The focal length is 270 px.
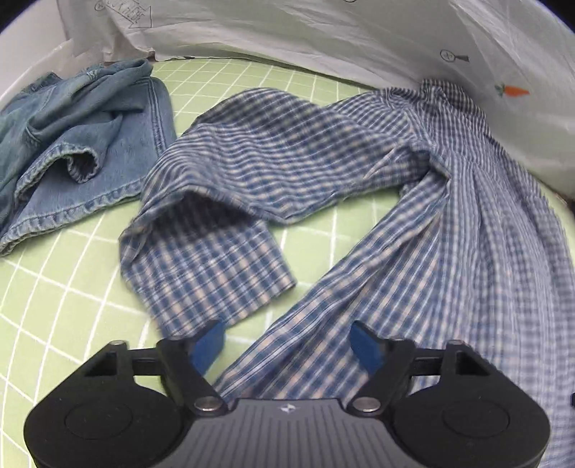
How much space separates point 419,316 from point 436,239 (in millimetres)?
77

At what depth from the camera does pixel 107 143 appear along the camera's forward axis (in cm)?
20.5

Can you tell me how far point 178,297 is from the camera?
157 mm

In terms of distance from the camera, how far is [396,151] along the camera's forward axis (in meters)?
0.215

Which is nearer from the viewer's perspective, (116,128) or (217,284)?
(217,284)

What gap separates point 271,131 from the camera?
0.230 m

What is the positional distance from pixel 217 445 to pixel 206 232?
5.94 inches

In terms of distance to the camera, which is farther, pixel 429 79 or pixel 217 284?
pixel 429 79

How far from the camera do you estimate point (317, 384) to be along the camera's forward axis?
0.475 ft

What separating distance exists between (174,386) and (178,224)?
5.14 inches

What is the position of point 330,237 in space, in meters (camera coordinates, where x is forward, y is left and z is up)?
(0.204, -0.034, 0.018)

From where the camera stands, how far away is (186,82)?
12.11 inches

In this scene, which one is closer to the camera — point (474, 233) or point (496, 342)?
point (496, 342)

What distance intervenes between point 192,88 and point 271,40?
0.567 feet

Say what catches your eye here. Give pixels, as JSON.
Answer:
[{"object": "green grid mat", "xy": [54, 309]}]

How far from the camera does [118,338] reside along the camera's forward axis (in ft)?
0.466

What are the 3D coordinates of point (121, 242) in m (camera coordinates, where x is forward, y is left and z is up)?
(0.163, 0.116, 0.013)

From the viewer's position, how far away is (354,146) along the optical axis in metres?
0.223
